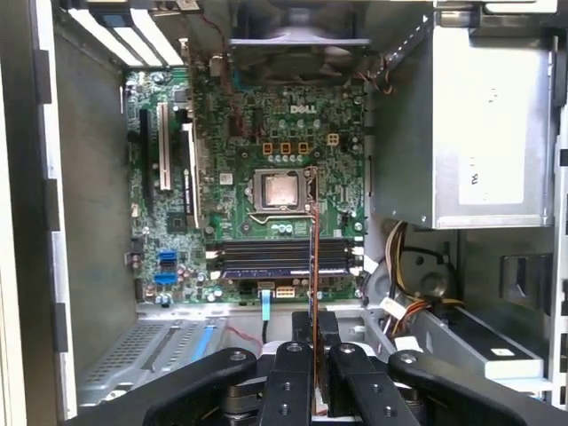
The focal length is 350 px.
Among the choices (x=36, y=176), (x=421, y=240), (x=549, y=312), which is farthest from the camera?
(x=421, y=240)

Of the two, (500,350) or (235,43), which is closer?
(235,43)

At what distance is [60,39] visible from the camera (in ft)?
0.84

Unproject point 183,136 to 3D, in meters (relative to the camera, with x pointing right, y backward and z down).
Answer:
(-0.086, -0.296, -0.068)

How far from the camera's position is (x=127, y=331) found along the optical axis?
353 millimetres

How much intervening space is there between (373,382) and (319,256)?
10.58 inches

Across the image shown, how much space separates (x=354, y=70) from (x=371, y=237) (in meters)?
0.18

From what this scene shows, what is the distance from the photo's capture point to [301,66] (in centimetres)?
26.8

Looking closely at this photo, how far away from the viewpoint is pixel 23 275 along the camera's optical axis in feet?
0.69

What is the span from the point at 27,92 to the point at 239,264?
0.751 ft

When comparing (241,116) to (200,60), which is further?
(241,116)

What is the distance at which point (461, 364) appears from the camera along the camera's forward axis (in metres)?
0.27

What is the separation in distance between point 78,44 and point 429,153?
28.2 cm

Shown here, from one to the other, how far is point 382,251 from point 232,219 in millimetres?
168

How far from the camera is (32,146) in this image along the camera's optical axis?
207mm

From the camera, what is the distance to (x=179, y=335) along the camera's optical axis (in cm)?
34.2

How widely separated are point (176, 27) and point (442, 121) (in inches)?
8.12

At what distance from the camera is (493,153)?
22.8 centimetres

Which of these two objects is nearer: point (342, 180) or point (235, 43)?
point (235, 43)

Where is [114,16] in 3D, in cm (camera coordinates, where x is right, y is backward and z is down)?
(-11.1, -22.6, -13.1)

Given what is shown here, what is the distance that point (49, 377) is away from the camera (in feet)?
0.71

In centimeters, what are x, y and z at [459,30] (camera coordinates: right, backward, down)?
(11.1, -22.1, -11.8)

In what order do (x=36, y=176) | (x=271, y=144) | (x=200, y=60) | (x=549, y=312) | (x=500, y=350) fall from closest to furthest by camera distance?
(x=36, y=176), (x=549, y=312), (x=500, y=350), (x=200, y=60), (x=271, y=144)
